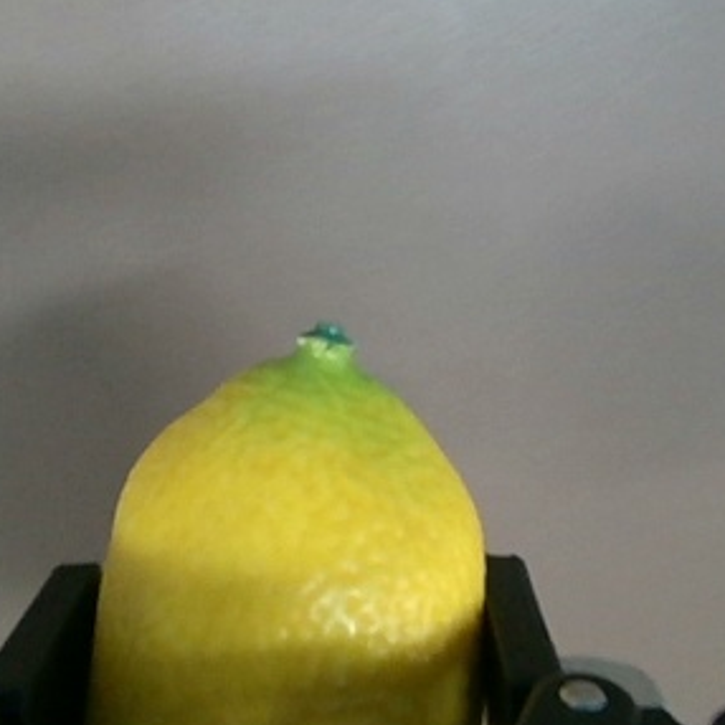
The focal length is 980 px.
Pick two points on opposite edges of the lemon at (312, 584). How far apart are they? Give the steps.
Actual span ≈ 5.3 cm
Endpoints: (102, 584), (482, 584)
Span in pixels = 482 - 102 = 380 px
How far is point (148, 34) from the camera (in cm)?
26.3
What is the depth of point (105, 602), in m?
0.138
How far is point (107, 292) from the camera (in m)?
0.276
